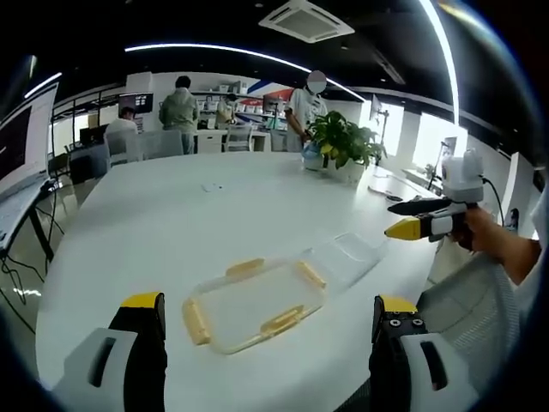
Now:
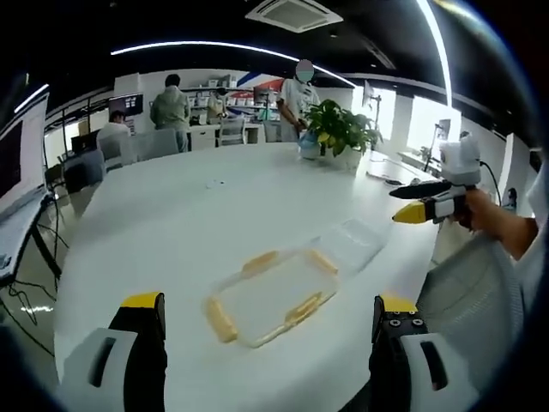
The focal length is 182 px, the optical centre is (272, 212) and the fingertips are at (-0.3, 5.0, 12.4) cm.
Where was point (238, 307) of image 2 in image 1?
[216, 311]
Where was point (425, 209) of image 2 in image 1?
[420, 225]
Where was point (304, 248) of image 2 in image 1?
[294, 259]
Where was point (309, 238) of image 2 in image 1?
[301, 248]
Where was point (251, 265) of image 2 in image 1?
[236, 270]
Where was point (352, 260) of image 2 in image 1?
[344, 275]
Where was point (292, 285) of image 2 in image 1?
[275, 295]
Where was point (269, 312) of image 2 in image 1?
[247, 320]
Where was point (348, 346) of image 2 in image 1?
[333, 361]
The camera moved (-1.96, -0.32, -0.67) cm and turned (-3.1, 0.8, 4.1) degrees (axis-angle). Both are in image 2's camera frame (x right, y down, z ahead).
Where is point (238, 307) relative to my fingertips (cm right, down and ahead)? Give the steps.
Match in image 1: (216, 311)
Lens distortion: too large to triangulate
Depth by eye ≈ 21.5 cm
Right of the camera ≈ -4.5 cm
Down from the camera ≈ 12.6 cm
Offset = (right, down, depth) − fingertips = (-4.5, 12.6, 21.5) − (-0.3, 5.0, 12.4) = (-4.2, 7.6, 9.1) cm
Between the fingers? no
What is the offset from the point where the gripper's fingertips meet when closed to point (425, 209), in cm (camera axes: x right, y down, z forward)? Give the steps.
Match in image 1: (420, 225)
Lens distortion: too large to triangulate
Depth by eye ≈ 18.2 cm
Right of the camera ≈ 20.6 cm
Down from the camera ≈ -0.5 cm
Offset = (right, down, depth) − fingertips = (20.6, -0.5, 18.2) − (-0.3, 5.0, 12.4) = (20.9, -5.5, 5.8) cm
Between the fingers? no
